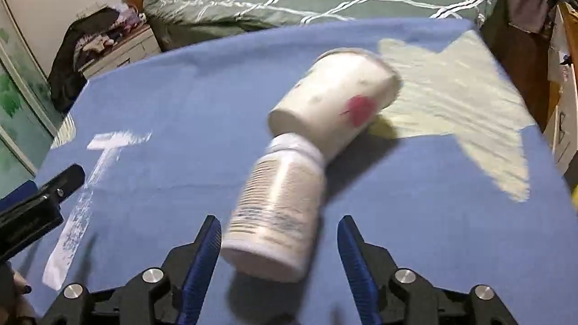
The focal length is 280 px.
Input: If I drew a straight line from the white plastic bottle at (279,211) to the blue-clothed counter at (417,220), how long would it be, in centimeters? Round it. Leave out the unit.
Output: 9
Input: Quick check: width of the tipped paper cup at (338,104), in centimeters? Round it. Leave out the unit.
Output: 6
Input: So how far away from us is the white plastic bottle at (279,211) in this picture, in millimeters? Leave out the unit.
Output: 141
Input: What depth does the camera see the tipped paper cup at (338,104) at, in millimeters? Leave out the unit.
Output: 176
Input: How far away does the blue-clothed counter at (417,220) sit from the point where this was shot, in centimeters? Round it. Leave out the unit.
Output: 16
